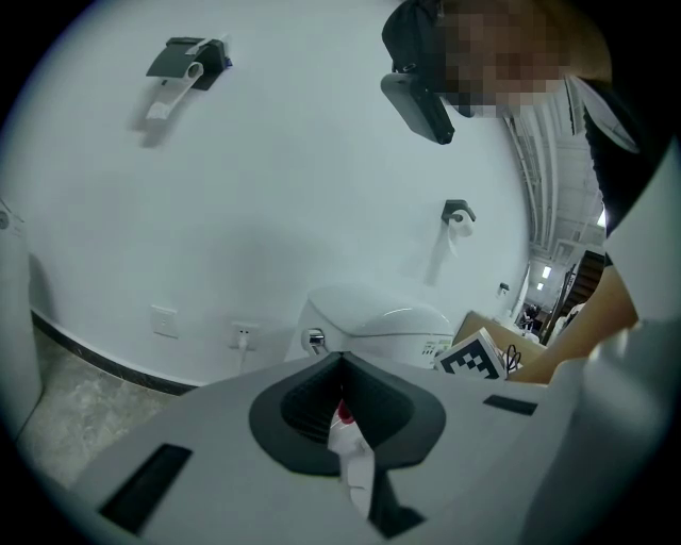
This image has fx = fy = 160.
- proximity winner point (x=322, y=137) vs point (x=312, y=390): point (x=312, y=390)
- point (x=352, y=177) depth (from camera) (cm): 44
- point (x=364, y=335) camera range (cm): 21
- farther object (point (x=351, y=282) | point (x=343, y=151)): point (x=351, y=282)
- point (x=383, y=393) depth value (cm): 7
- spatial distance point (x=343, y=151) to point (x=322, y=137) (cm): 7
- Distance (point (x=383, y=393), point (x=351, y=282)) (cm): 48
